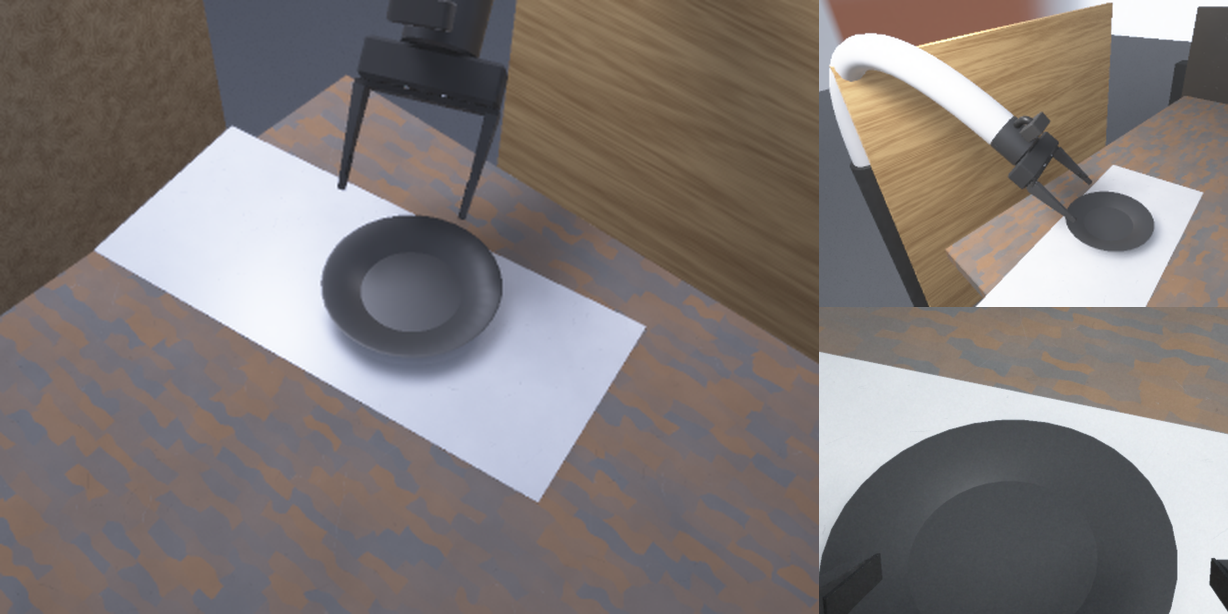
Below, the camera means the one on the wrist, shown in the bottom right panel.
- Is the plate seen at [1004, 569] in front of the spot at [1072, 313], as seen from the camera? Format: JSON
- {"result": true}
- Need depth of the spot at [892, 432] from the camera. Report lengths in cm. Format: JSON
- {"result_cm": 28.9}
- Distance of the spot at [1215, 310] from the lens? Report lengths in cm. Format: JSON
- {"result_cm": 36.2}
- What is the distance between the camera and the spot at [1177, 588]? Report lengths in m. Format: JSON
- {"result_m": 0.208}
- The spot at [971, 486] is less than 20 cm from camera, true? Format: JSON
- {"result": false}
